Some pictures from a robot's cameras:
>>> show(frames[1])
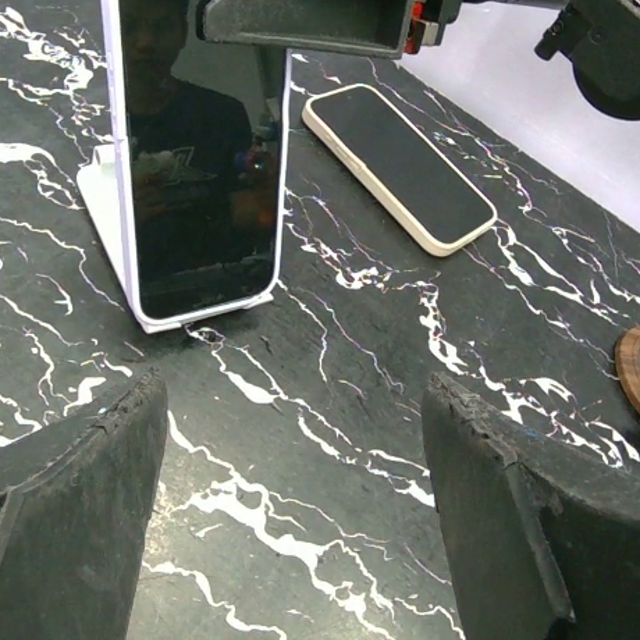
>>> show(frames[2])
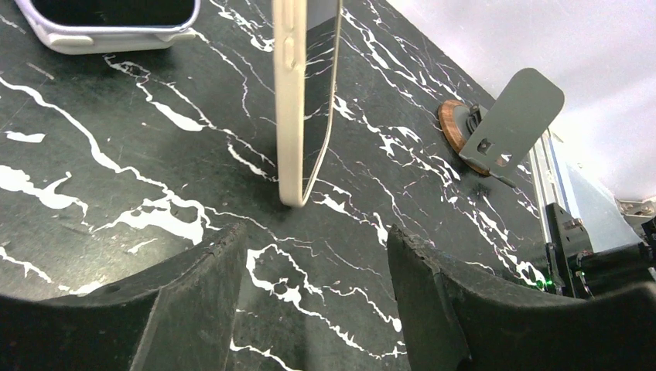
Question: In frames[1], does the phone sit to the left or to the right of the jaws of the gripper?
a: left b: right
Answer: b: right

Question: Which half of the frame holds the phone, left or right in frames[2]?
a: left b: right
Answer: a: left

